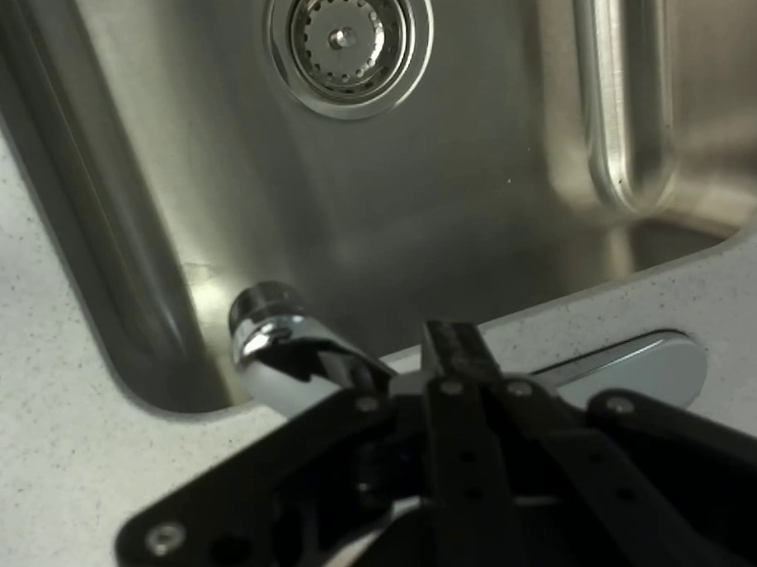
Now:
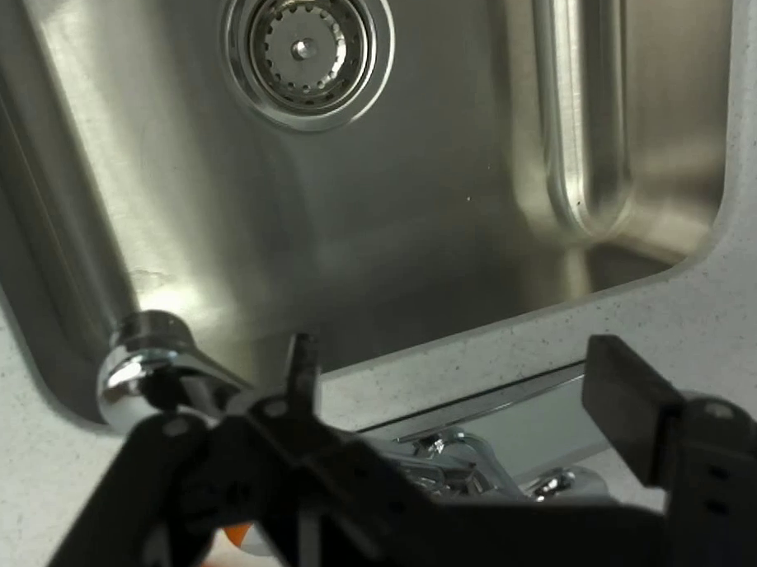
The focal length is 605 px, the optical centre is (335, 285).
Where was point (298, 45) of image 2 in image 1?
[337, 35]
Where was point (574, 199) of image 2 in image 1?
[616, 176]
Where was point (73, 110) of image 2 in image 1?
[124, 107]
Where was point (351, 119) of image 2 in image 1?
[391, 107]
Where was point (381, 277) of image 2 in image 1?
[424, 262]
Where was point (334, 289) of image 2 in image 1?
[379, 276]
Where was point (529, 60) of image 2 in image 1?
[569, 40]
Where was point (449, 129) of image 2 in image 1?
[489, 112]
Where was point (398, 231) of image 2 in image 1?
[440, 216]
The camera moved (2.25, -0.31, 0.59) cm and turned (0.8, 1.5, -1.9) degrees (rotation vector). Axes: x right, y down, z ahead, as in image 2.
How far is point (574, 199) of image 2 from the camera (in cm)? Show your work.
Match in image 1: (616, 176)
Lens distortion: small
Corrected for the turn = (616, 176) rotated by (-0.8, -1.5, 1.9) degrees = (600, 195)
Parallax in x = 600 - 574 = 26 px
Pixels from centre = 600 - 335 = 265 px
Depth = (focal length * move right - pixels from centre * move ahead) / parallax = (605 * 2.25 - 265 * 0.59) / 26 = (1361.25 - 156.35) / 26 = 1204.9 / 26 = 46.3 cm
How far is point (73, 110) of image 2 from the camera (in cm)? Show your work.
Match in image 1: (124, 107)
Lens distortion: small
Corrected for the turn = (124, 107) rotated by (-0.8, -1.5, 1.9) degrees = (113, 107)
Parallax in x = 113 - 73 = 40 px
Pixels from centre = 113 - 335 = -222 px
Depth = (focal length * move right - pixels from centre * move ahead) / parallax = (605 * 2.25 - (-222) * 0.59) / 40 = (1361.25 - (-130.98)) / 40 = 1492.23 / 40 = 37.3 cm
